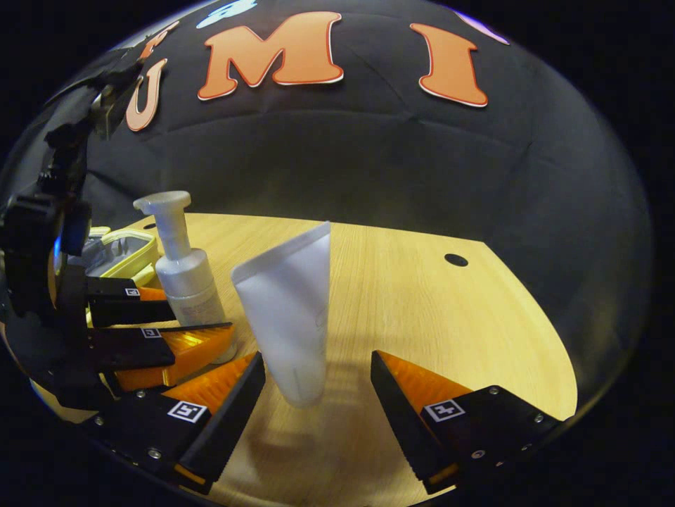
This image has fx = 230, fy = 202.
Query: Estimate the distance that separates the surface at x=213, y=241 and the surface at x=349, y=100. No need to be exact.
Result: 44 centimetres
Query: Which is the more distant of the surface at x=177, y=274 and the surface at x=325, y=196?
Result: The surface at x=325, y=196
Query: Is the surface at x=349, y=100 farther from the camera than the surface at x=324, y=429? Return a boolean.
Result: True
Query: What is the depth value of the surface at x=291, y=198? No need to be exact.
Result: 53 centimetres
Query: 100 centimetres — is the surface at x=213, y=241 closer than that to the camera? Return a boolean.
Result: True
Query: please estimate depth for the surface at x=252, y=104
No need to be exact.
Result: 37 centimetres
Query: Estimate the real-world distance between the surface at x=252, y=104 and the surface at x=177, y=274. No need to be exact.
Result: 46 centimetres
